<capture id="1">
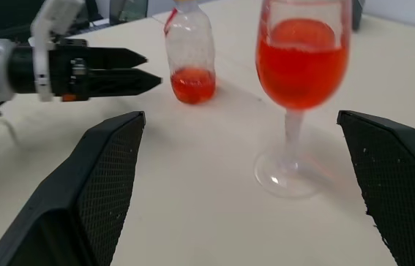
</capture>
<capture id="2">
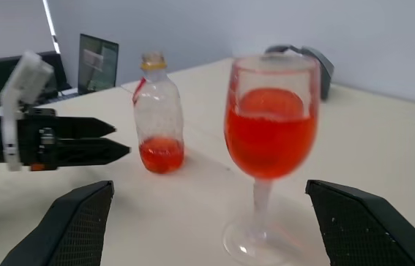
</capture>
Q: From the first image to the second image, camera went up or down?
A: Up
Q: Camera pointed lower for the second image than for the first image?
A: No
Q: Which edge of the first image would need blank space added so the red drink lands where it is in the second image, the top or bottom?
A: Top
